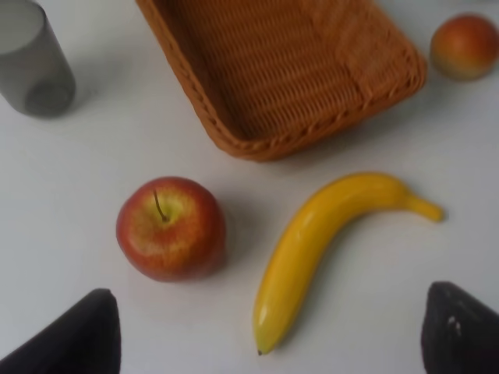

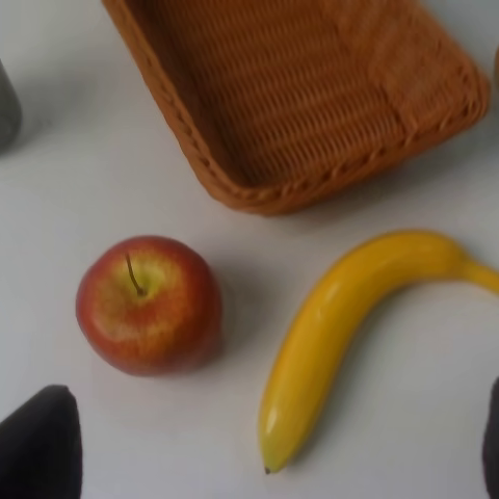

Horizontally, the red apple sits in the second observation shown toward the left.
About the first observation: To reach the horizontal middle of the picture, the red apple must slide right.
